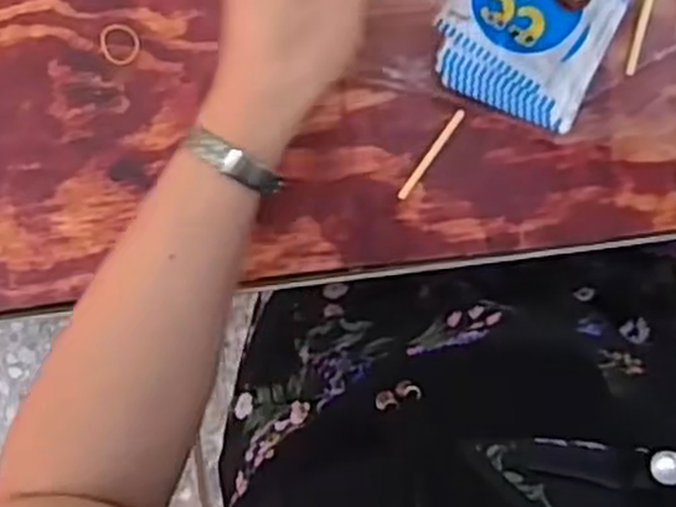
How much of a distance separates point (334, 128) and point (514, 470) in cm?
25.5

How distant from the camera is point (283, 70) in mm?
362

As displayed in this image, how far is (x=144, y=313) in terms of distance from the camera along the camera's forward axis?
0.369 meters

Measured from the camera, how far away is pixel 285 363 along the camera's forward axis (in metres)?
0.553

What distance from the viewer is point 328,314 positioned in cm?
55.2

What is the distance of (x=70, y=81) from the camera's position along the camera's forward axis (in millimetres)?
492

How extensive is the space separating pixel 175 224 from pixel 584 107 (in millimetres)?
240

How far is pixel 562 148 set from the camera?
48.9cm

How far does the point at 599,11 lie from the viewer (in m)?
0.461

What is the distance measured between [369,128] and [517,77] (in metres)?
0.082

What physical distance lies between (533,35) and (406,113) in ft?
0.253

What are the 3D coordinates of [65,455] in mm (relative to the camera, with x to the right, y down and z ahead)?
(-118, 87, 365)

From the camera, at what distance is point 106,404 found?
0.370 metres

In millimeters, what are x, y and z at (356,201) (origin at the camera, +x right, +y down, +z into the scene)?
(9, -29, 499)

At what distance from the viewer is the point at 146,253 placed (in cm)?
37.3

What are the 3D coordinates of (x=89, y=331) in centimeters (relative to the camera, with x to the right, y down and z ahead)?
(-10.9, 3.4, 37.2)

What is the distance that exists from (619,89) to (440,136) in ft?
0.314
